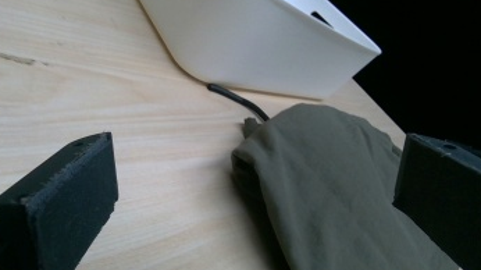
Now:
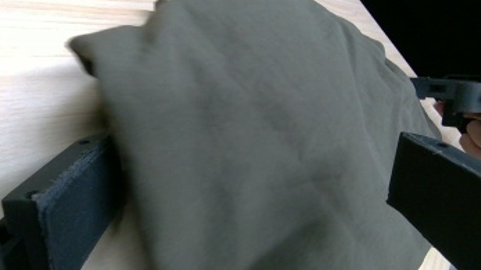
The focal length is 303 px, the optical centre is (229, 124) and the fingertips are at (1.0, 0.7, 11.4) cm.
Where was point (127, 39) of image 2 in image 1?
[259, 148]
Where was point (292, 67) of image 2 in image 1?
[340, 158]
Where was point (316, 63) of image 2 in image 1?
[352, 155]
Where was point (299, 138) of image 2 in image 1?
[348, 199]
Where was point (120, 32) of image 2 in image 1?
[253, 144]
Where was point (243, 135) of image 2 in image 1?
[320, 199]
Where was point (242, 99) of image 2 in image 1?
[315, 178]
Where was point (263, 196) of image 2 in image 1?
[334, 231]
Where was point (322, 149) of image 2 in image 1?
[361, 205]
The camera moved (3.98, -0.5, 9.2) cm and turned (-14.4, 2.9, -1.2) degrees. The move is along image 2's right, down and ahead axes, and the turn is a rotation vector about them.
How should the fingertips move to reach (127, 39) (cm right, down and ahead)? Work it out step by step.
Match in image 1: (259, 148)
Lens distortion: small
Corrected for the turn = (259, 148) rotated by (14.4, -2.9, 1.2) degrees = (244, 72)
Shift in x = 244 − 127 = 117 px
Pixels from centre = 244 − 229 = 15 px
Depth = (focal length × move right − pixels from centre × move ahead) ÷ shift = (303 × 3.98 − 15 × 9.2) ÷ 117 = (1205.94 − 138) ÷ 117 = 1067.94 ÷ 117 = 9.1 cm
Right of the camera = (x − centre x) × depth ÷ focal length = (127 − 229) × 9.1 ÷ 303 = -3.1 cm
Down from the camera = (y − centre y) × depth ÷ focal length = (39 − 124) × 9.1 ÷ 303 = -2.6 cm
Offset = (right, down, depth) − fingertips = (-3.1, -2.6, 9.1) − (1.0, 0.7, 11.4) = (-4.1, -3.3, -2.3) cm
Between the fingers? no
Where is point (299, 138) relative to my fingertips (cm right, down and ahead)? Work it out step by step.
Match in image 1: (348, 199)
Lens distortion: small
Corrected for the turn = (348, 199) rotated by (14.4, -2.9, 1.2) degrees = (327, 123)
Shift in x = 327 − 299 = 28 px
Pixels from centre = 327 − 229 = 98 px
Depth = (focal length × move right − pixels from centre × move ahead) ÷ shift = (303 × 3.98 − 98 × 9.2) ÷ 28 = (1205.94 − 901.6) ÷ 28 = 304.34 ÷ 28 = 10.9 cm
Right of the camera = (x − centre x) × depth ÷ focal length = (299 − 229) × 10.9 ÷ 303 = 2.5 cm
Down from the camera = (y − centre y) × depth ÷ focal length = (138 − 124) × 10.9 ÷ 303 = 0.5 cm
Offset = (right, down, depth) − fingertips = (2.5, 0.5, 10.9) − (1.0, 0.7, 11.4) = (1.5, -0.2, -0.5) cm
Between the fingers? yes
